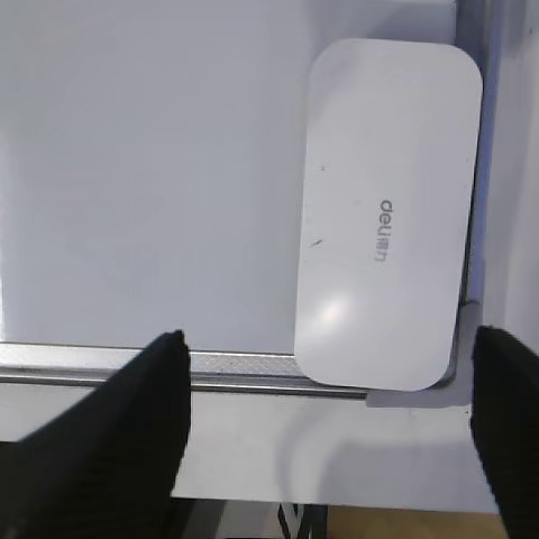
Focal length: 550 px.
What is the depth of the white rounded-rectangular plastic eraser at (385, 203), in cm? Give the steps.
Real size ≈ 13.4 cm
Edges: (371, 386), (399, 42)
Apparent size = sqrt((399 - 371)^2 + (386 - 42)^2) = 345 px
Distance from the camera = focal length * real size / apparent size = 550 * 13.4 / 345 = 21.4 cm
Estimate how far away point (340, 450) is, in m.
0.27
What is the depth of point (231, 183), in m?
0.24
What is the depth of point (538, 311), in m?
0.25
